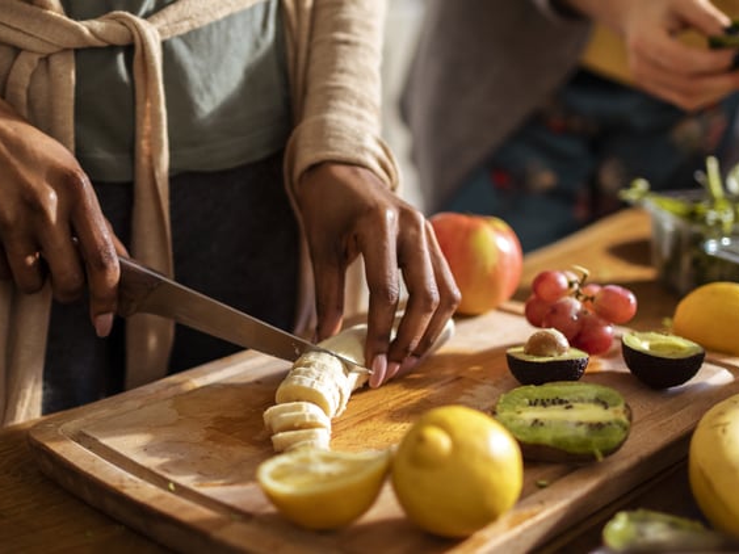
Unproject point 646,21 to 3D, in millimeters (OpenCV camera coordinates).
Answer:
(381, -352, 1586)

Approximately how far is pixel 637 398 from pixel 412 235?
0.89 feet

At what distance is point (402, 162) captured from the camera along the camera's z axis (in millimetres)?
4197

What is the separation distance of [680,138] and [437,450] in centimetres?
143

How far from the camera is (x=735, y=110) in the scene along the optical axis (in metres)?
2.03

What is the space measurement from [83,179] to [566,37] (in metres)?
1.17

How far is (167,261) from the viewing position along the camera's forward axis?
1.24 m

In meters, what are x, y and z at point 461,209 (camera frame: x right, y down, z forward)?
(0.18, -0.13, 2.21)

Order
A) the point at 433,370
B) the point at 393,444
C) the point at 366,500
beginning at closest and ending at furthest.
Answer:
1. the point at 366,500
2. the point at 393,444
3. the point at 433,370

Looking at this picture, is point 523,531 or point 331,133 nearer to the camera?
point 523,531

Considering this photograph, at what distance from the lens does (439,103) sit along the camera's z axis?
2.21 meters

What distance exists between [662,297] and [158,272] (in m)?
0.70

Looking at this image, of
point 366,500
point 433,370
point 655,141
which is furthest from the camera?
point 655,141

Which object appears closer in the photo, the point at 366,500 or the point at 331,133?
the point at 366,500

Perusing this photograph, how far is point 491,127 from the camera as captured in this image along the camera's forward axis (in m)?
2.12

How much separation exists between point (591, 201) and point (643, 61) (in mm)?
578

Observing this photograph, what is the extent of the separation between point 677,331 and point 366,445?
45 cm

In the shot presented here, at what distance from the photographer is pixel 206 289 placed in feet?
4.38

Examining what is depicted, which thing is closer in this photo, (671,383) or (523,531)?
(523,531)

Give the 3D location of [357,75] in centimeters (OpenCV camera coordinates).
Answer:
(-1, -23, 130)

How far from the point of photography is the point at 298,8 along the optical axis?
1324mm

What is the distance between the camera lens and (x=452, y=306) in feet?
3.84

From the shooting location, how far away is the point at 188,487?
0.91 metres
